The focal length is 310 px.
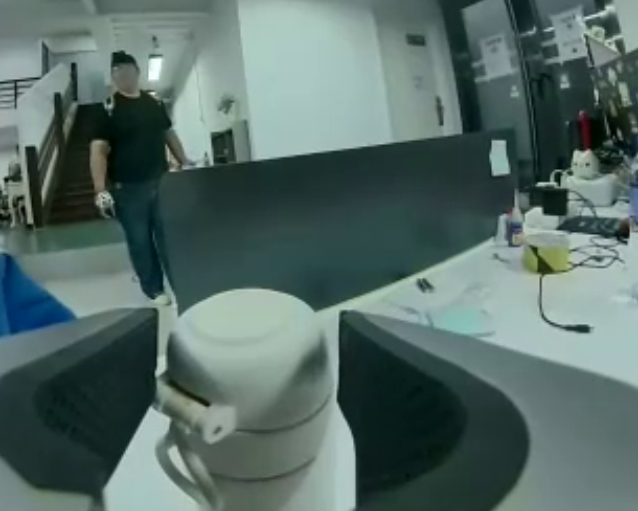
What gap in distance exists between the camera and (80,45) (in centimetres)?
292.7

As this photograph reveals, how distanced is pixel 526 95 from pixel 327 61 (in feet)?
7.241

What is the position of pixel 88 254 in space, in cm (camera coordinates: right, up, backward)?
(-242.0, -11.9, -289.3)

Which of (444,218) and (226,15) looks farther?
(226,15)

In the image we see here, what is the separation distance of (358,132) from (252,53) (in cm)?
121.4

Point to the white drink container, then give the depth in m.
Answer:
(256, 455), 0.107 m

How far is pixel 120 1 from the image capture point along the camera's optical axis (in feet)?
6.973

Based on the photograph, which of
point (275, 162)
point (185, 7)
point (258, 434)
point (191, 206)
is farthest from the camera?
point (185, 7)

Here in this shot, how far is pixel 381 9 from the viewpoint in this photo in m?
2.695

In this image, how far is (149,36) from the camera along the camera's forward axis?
309.8 centimetres

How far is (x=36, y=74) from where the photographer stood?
289.5 cm

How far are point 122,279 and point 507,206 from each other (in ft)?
10.197

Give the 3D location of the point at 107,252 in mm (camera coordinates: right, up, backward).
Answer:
(-2241, -77, -2992)

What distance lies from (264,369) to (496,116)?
13.417ft

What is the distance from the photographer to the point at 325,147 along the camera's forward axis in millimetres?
2654

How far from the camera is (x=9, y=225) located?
3.638m

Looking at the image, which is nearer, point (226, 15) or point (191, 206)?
point (191, 206)

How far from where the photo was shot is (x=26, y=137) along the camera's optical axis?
3.324 metres
